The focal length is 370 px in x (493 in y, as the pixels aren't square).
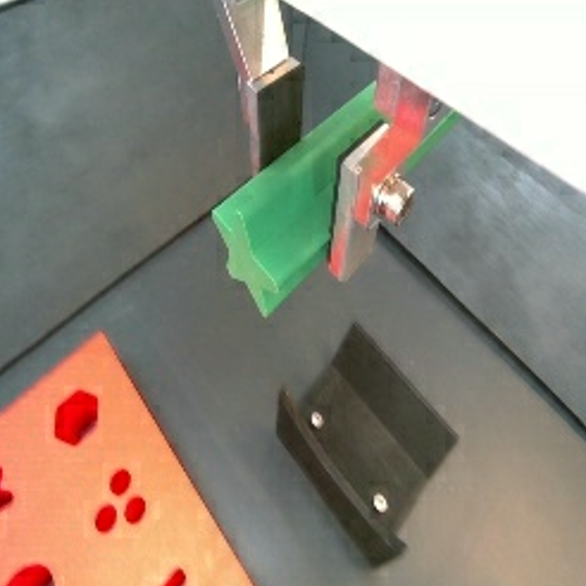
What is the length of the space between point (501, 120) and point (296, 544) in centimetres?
30.5

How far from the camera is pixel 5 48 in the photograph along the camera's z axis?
1.084ft

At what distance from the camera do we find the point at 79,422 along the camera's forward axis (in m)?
0.318

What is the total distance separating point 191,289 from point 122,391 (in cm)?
12.7

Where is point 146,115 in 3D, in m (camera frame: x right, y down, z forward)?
(-0.159, -0.145, 0.400)

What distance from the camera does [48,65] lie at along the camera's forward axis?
349mm

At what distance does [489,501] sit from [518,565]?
40 mm

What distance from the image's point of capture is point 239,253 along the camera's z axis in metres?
0.138

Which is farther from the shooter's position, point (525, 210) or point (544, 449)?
point (525, 210)

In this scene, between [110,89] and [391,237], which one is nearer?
[110,89]

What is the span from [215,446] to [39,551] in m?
0.139

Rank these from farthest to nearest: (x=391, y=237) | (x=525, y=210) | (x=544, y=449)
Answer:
(x=391, y=237)
(x=525, y=210)
(x=544, y=449)

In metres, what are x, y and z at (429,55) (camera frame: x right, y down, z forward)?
(0.026, -0.034, 0.070)

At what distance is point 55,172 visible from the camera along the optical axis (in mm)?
359

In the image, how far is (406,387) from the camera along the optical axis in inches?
13.35

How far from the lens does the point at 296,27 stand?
49.4cm

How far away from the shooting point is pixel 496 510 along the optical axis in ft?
1.090

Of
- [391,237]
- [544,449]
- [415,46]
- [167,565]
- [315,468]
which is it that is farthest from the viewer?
[391,237]

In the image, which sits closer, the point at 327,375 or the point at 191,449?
the point at 191,449

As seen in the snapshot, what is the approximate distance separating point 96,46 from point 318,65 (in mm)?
267

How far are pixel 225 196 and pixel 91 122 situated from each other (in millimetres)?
155

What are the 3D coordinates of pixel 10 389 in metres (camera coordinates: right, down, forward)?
(-0.268, 0.069, 0.346)

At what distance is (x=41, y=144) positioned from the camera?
35.1cm
